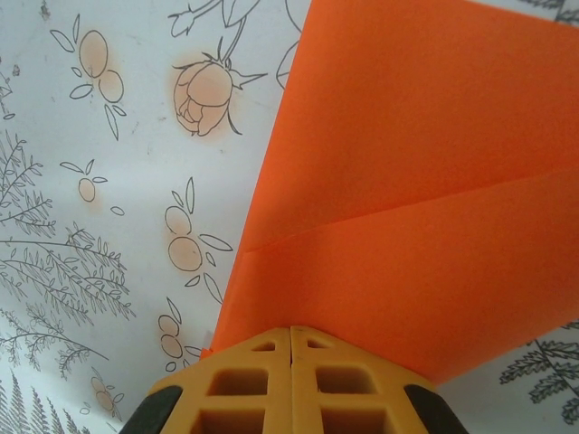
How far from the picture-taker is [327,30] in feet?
0.222

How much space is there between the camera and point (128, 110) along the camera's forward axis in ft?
0.323

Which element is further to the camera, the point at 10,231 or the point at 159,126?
the point at 10,231

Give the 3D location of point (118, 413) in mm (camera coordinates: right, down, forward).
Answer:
(-73, 83, 149)

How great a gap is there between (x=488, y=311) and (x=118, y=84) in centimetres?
10.5

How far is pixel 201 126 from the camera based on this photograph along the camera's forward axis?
8.8cm

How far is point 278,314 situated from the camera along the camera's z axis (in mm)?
88

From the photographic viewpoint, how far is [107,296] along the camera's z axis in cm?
12.8

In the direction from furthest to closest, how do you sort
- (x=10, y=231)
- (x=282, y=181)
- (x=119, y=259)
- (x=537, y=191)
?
(x=10, y=231) > (x=119, y=259) > (x=282, y=181) > (x=537, y=191)

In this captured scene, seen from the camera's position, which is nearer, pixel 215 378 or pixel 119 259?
pixel 215 378

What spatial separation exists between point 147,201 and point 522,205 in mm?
93

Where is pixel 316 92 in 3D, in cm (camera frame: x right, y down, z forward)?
(0.5, -2.5, 7.1)

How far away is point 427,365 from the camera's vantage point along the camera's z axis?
0.074 meters

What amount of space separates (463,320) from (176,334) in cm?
8.7

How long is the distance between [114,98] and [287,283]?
7.1 cm

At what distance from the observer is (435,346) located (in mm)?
72

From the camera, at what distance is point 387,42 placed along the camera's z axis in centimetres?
6.3
